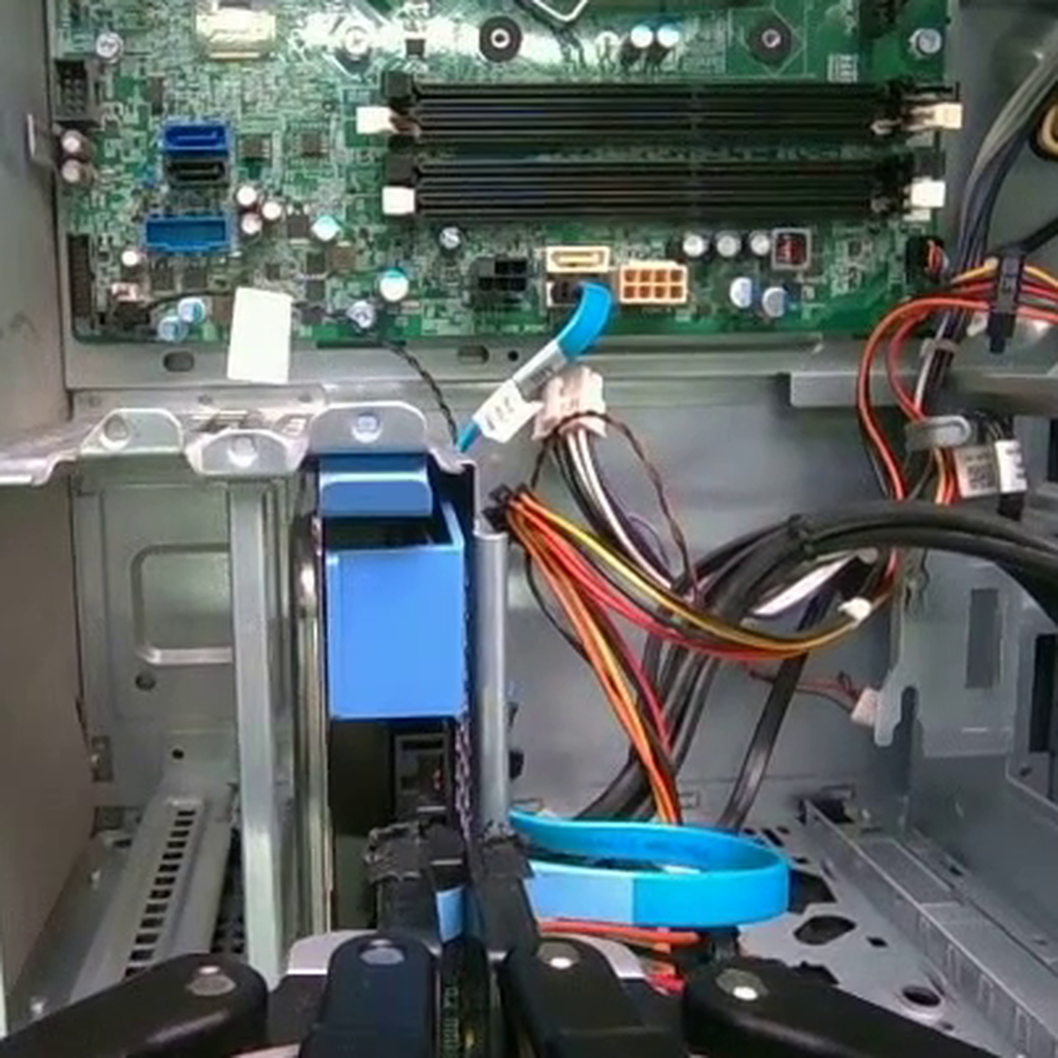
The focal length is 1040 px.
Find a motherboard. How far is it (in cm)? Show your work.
Position in the image: (420, 90)
Endpoints: (53, 92), (946, 92)
Span in the image = 946 − 53 = 893 px
Real span ≈ 24.2 cm
Depth = focal length × real span / span in the image = 1040 × 24.2 / 893 = 28.2 cm
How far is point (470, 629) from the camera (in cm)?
17.1
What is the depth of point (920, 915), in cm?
26.2
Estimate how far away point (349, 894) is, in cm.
16.9
